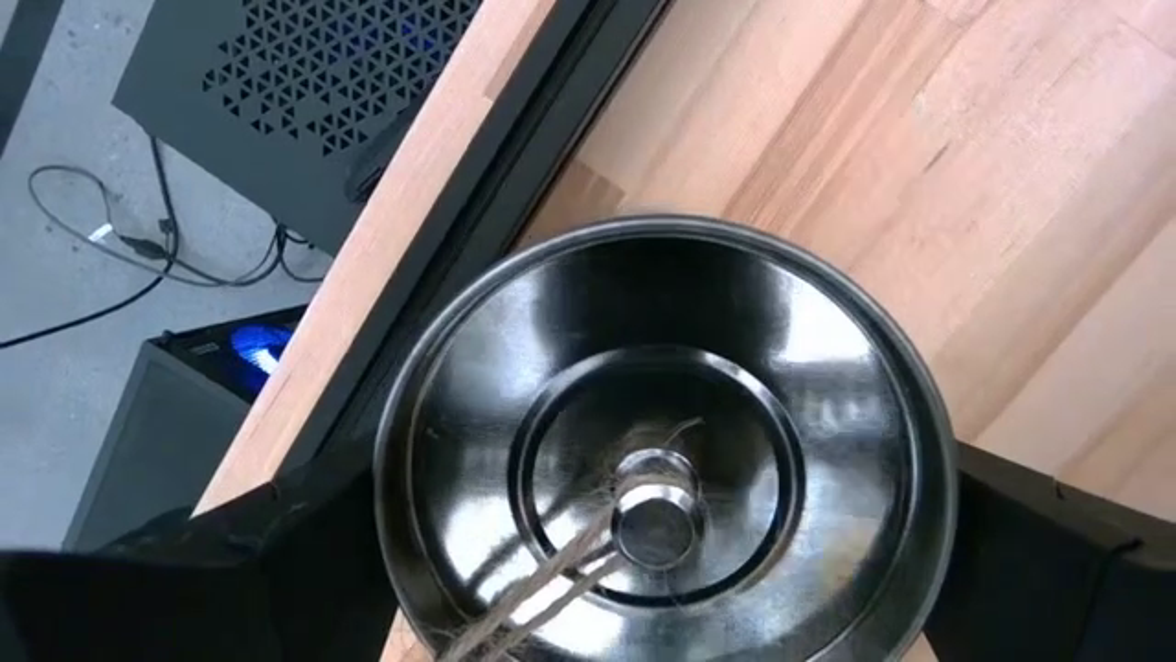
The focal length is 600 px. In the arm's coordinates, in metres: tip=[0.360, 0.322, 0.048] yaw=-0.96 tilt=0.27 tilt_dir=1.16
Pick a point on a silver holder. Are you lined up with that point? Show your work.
Silver holder: pixel (656, 528)
Where the gripper would land: (647, 440)
Gap right in the picture: about 0.003 m
Gap up in the picture: about -0.002 m
Picture right, in the arm's axes = (cos(yaw), sin(yaw)) = (cos(-0.96), sin(-0.96)) = (0.574, -0.819)
Picture up, in the arm's axes = (-sin(yaw), cos(yaw)) = (0.819, 0.574)
Move = gap right * picture right + gap up * picture up = 0.003 * (0.574, -0.819) + (-0.002) * (0.819, 0.574) = (0.000, -0.004) m
Goal = tip + move = (0.360, 0.322) + (0.000, -0.004) = (0.360, 0.318) m
Distance to move = sqrt(0.000^2 + (-0.004)^2) = 0.004 m
Lined up (within 0.02 m)? 0.004 < 0.02, so yes
